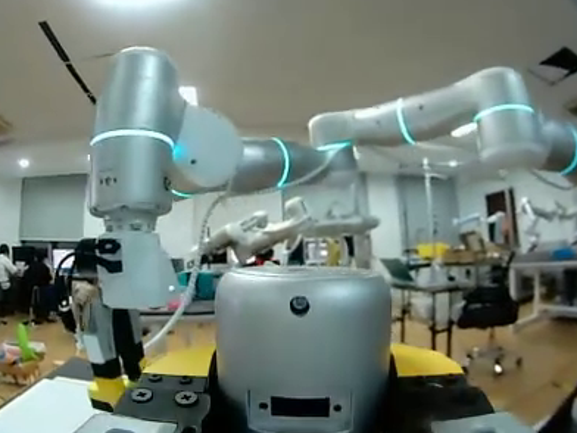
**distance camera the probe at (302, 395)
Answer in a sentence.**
Measured from the camera, the probe at (302, 395) is 0.07 meters away.

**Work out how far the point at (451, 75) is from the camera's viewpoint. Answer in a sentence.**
The distance between the lens and the point at (451, 75) is 2.62 meters.

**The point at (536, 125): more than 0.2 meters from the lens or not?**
Yes.

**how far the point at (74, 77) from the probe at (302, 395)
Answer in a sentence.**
The estimated distance from the probe at (302, 395) to the point at (74, 77) is 3.24 meters.

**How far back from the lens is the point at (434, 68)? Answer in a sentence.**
The camera sees the point at (434, 68) at a depth of 2.52 meters.

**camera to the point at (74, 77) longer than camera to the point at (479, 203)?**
No.

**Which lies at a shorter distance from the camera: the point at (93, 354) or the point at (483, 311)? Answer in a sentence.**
The nearer to the camera, of the point at (93, 354) and the point at (483, 311), is the point at (93, 354).

